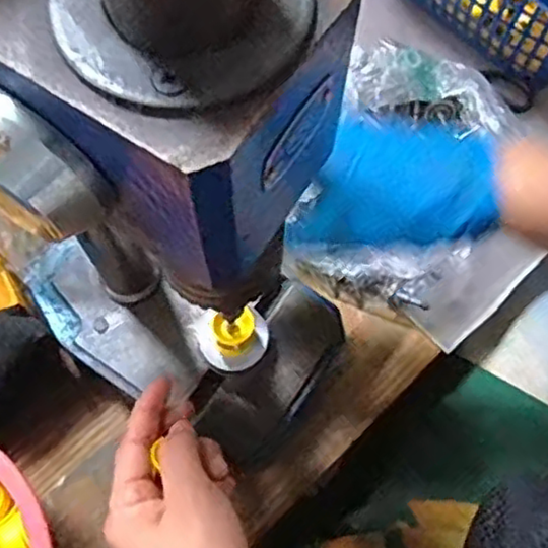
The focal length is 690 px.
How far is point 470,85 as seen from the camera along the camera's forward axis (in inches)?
19.81

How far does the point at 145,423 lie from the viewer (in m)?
0.380

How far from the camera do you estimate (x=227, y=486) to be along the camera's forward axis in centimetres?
37.9

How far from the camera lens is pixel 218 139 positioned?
134 millimetres

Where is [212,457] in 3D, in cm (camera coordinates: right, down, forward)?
(-3.2, 9.7, 37.9)

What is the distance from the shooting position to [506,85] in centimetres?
54.9

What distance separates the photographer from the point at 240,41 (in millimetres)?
138

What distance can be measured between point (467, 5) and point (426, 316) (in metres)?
0.245

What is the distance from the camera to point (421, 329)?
499 millimetres

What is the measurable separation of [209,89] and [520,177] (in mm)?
212

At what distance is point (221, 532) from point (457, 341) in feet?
0.774

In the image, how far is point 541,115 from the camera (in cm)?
55.2

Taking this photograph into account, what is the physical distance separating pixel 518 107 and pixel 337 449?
0.309m

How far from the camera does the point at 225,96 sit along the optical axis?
0.441 ft

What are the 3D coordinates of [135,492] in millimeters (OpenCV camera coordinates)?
(-67, 106, 350)

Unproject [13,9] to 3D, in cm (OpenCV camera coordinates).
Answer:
(-5.5, -5.6, 14.3)
